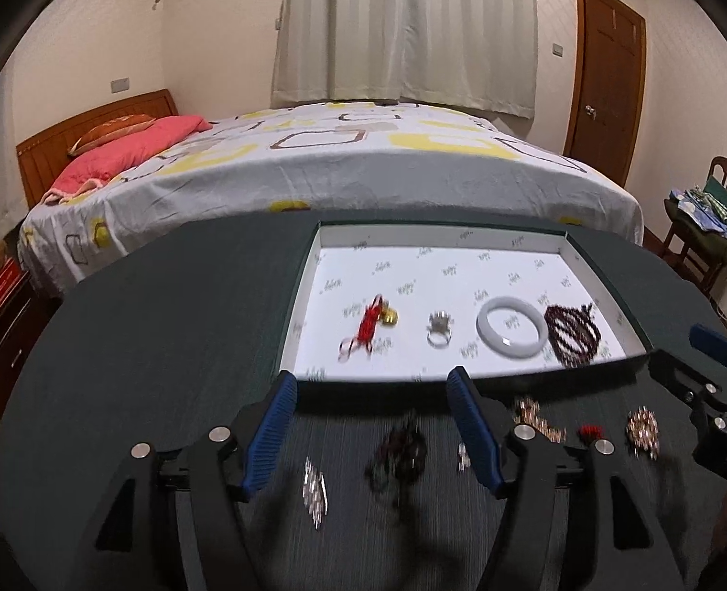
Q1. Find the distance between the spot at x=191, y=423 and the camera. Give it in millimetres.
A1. 181

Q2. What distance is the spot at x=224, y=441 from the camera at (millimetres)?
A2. 68

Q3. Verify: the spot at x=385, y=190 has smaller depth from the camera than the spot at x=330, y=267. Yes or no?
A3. no

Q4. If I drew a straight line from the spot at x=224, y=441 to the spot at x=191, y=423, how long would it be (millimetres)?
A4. 158

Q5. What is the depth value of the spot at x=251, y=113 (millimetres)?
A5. 1598

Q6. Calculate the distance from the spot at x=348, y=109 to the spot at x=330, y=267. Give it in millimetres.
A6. 1252

